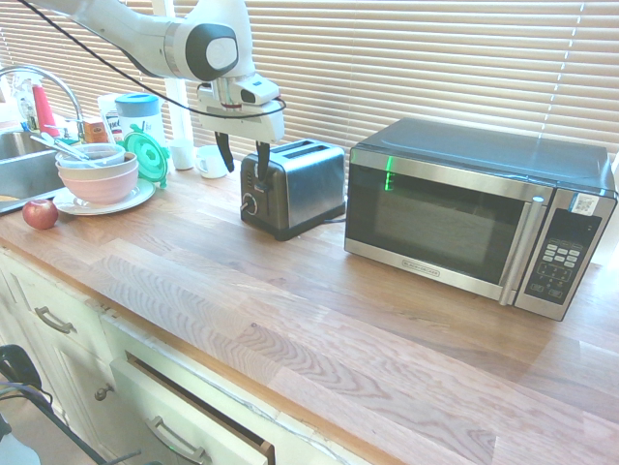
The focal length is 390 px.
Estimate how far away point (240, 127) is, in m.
0.773
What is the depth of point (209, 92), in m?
0.778
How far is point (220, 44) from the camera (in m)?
0.612
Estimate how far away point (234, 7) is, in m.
0.638
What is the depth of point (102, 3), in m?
0.553
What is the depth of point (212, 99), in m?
0.772
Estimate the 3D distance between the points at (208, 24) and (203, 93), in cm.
19.5
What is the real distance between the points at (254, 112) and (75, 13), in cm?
33.2
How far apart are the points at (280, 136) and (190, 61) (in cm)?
21.3
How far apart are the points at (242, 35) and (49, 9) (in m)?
0.299
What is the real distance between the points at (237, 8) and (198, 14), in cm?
7.2
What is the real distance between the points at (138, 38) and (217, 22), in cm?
13.2
